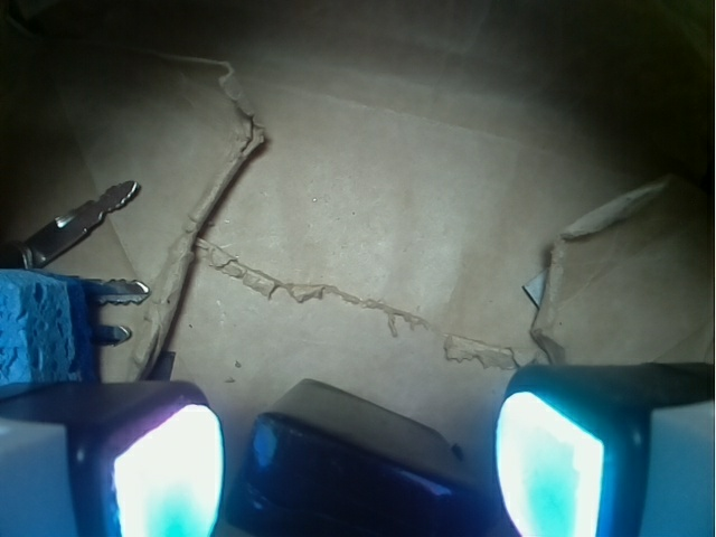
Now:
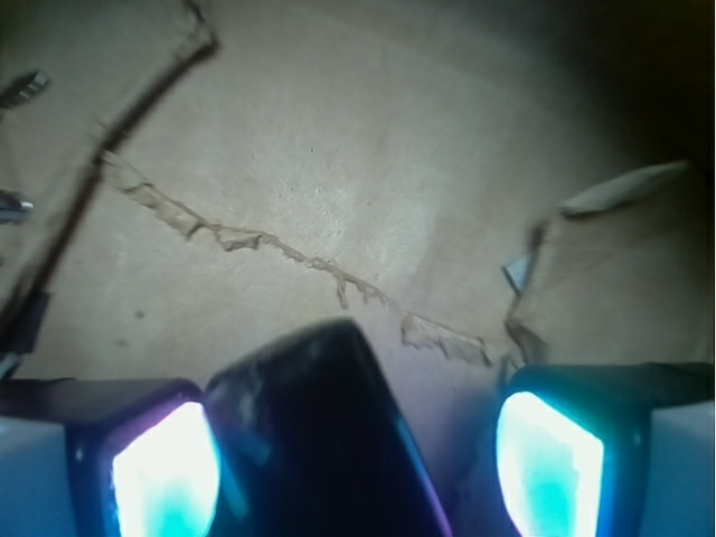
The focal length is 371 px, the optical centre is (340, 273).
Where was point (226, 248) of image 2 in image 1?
[299, 301]
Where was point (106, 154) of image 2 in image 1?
[199, 241]
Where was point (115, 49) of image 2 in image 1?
[190, 156]
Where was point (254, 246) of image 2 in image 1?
[319, 296]
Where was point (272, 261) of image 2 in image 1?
[335, 306]
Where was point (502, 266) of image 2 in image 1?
[522, 286]
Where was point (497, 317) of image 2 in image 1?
[522, 328]
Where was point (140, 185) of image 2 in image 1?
[228, 261]
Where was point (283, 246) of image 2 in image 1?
[342, 293]
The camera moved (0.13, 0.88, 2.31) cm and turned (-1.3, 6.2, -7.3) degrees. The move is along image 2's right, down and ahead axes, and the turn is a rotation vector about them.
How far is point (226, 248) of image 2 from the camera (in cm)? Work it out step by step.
In image 1: (299, 301)
Lens distortion: small
Corrected for the turn = (299, 301) rotated by (1.3, -6.2, 7.3) degrees = (255, 285)
Disparity in y = 285 - 248 = 37 px
Pixels from centre = 285 - 273 = 12 px
Depth = (focal length * move down - pixels from centre * move ahead) / disparity = (371 * 0.88 - 12 * 2.31) / 37 = (326.48 - 27.72) / 37 = 298.76 / 37 = 8.1 cm
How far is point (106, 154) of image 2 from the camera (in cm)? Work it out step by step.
In image 1: (199, 241)
Lens distortion: too large to triangulate
Depth by eye ~ 8.0 cm
